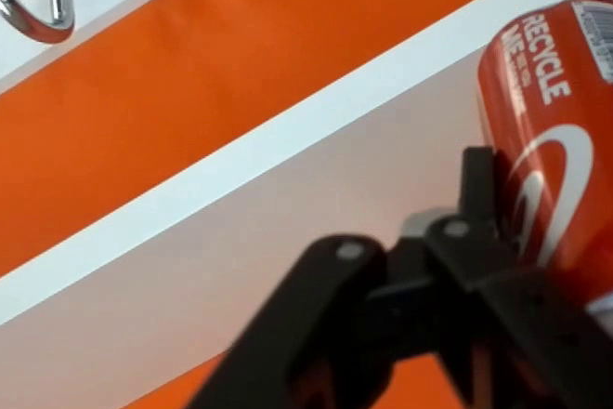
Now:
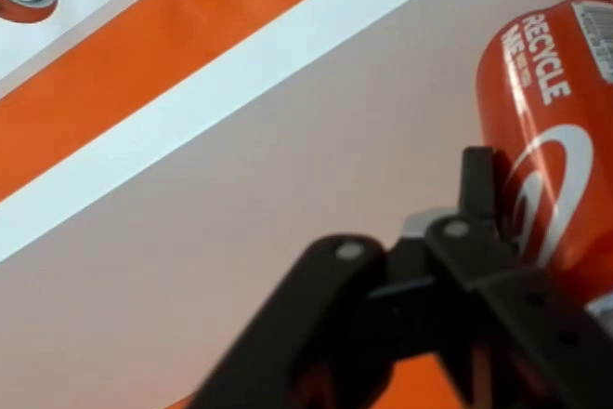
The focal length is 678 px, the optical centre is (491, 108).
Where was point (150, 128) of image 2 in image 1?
[261, 146]
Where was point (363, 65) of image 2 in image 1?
[415, 103]
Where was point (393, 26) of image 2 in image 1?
[439, 79]
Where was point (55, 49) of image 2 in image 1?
[44, 58]
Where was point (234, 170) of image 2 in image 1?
[316, 174]
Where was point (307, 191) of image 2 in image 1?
[358, 188]
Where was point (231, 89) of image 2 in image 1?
[324, 119]
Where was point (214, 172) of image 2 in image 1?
[303, 175]
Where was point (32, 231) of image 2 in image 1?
[169, 220]
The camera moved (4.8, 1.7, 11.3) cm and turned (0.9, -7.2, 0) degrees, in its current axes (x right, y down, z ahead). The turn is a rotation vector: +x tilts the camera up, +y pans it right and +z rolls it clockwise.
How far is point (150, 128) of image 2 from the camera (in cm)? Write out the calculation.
Match in image 1: (261, 146)
Lens distortion: small
Without the rotation = (261, 146) rotated by (-0.9, 7.2, 0) degrees = (352, 155)
Parallax in x = 352 - 150 = 202 px
Pixels from centre = 352 - 491 = -139 px
Depth = (focal length * move right - pixels from centre * move ahead) / parallax = (678 * 4.8 - (-139) * 11.3) / 202 = (3254.4 - (-1570.7)) / 202 = 4825.1 / 202 = 23.9 cm
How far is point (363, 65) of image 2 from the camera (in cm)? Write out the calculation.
Match in image 1: (415, 103)
Lens distortion: small
Without the rotation = (415, 103) rotated by (-0.9, 7.2, 0) degrees = (501, 114)
Parallax in x = 501 - 363 = 138 px
Pixels from centre = 501 - 491 = 10 px
Depth = (focal length * move right - pixels from centre * move ahead) / parallax = (678 * 4.8 - 10 * 11.3) / 138 = (3254.4 - 113) / 138 = 3141.4 / 138 = 22.8 cm
